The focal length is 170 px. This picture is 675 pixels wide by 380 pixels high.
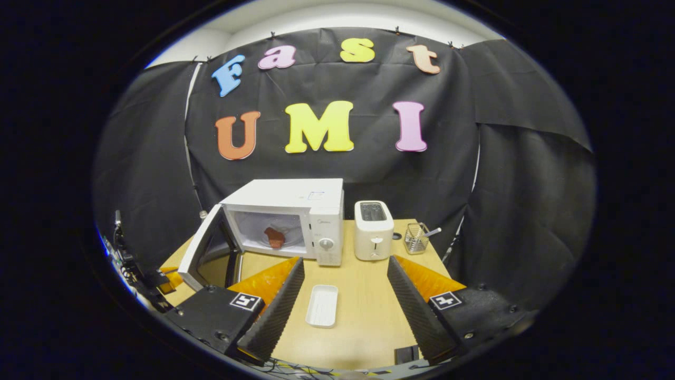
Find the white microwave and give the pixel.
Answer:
(295, 221)

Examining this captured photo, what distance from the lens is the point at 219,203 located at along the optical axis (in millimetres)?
472

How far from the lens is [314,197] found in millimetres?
524

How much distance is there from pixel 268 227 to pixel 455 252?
130.5 cm

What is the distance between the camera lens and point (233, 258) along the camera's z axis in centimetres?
47.8

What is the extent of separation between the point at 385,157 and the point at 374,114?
26.0cm

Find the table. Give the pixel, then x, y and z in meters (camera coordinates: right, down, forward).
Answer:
(364,311), at (0.063, 0.352, 0.344)

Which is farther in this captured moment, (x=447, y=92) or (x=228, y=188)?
(x=228, y=188)

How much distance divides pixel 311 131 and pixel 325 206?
54.9 cm

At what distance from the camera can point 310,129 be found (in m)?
0.811

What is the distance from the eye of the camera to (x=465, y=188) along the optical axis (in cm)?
83.8

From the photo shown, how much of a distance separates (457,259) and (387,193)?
34.50 inches

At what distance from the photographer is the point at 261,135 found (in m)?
0.814

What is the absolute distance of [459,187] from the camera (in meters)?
0.842

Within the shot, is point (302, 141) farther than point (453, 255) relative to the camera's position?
No

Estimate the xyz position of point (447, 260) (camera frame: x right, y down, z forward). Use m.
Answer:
(0.912, 0.637, 1.118)

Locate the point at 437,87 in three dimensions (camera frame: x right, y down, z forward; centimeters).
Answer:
(54.0, -67.0, 63.4)

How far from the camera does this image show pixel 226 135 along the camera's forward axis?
0.792m

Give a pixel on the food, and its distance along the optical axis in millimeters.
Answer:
[275, 237], 593 millimeters

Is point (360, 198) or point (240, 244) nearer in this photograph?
point (240, 244)
